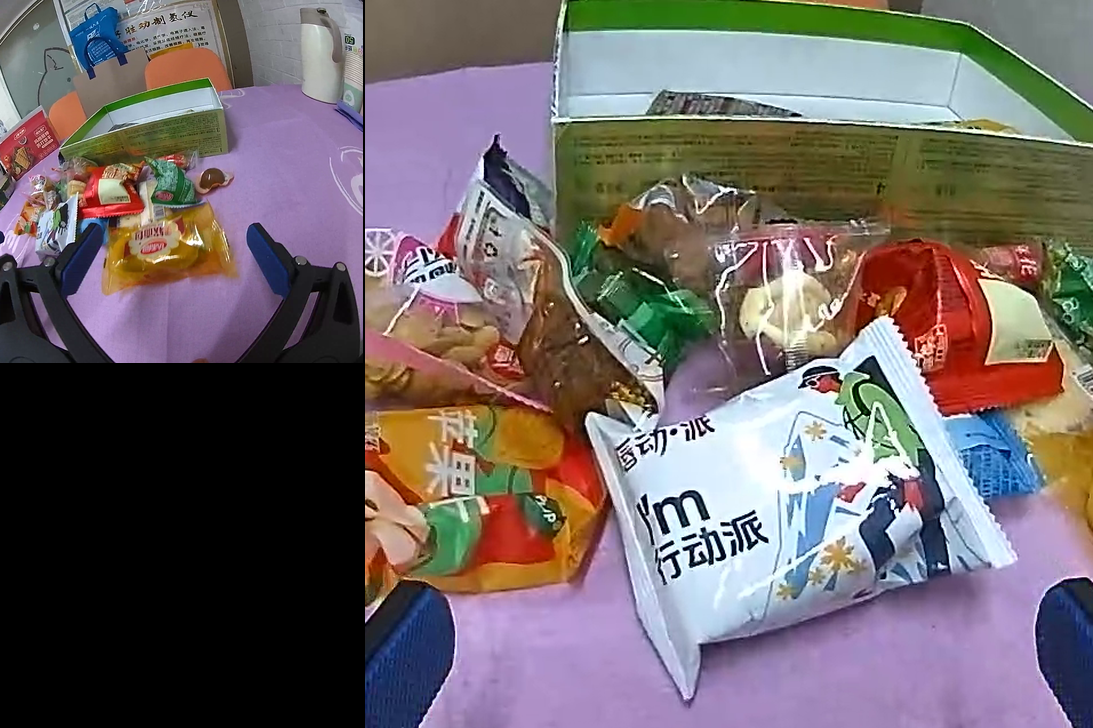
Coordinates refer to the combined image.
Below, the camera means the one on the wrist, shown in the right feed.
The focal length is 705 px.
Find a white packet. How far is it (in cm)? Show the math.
Pixel: (802, 495)
Endpoints: (628, 564), (946, 431)
Size in pixels = sqrt((946 - 628)**2 + (564 - 431)**2) = 345 px
Real size ~ 8.5 cm
Distance = focal length * real size / size in pixels = 705 * 8.5 / 345 = 17.4 cm
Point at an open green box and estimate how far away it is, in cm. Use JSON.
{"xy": [836, 175], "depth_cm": 26.8}
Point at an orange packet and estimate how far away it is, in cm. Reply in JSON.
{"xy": [436, 495], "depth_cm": 16.7}
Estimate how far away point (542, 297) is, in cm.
19.9
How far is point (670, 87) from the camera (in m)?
0.428
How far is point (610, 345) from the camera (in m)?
0.192
